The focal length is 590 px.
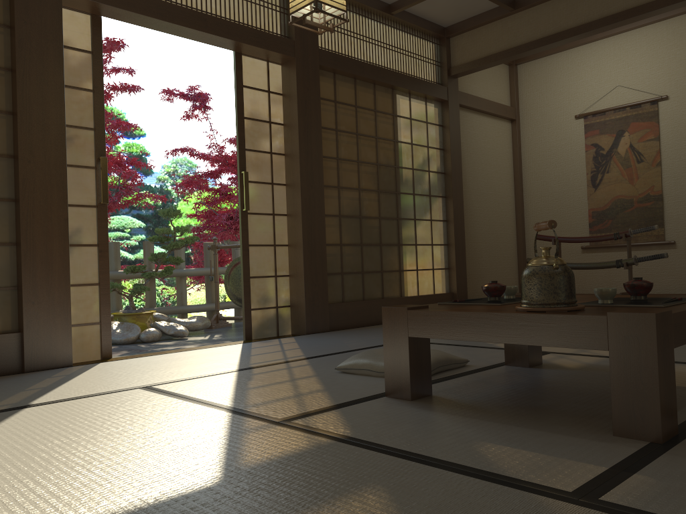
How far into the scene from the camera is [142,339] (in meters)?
5.51

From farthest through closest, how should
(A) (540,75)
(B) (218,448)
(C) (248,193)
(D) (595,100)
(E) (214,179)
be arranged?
(E) (214,179) > (A) (540,75) > (D) (595,100) > (C) (248,193) > (B) (218,448)

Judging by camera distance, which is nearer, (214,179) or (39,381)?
(39,381)

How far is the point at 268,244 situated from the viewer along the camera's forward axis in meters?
4.75

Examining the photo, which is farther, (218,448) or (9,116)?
(9,116)

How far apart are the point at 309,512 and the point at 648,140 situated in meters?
6.08

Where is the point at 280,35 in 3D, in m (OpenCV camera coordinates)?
(-0.50, -1.79, 4.79)

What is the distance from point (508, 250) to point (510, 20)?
8.43 feet

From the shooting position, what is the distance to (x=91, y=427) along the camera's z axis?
6.58 feet

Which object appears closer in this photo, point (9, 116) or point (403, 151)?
point (9, 116)

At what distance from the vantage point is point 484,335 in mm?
1985

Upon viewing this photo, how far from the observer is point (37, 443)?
6.04 feet

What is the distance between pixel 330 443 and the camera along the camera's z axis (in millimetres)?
1718

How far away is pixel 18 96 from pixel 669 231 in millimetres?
5796

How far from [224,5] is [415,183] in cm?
245

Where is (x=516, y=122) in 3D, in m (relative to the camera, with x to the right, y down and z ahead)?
(2.08, -1.61, 7.12)

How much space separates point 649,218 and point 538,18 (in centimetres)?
233

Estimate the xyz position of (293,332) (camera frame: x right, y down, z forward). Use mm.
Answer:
(-400, 613, 4832)

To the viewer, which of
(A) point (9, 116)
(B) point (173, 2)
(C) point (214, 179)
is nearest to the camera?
(A) point (9, 116)

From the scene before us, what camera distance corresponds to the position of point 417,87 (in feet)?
19.1

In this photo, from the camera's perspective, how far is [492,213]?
6804 mm

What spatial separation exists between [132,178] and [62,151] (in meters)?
3.81

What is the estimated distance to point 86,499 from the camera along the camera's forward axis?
4.44 ft
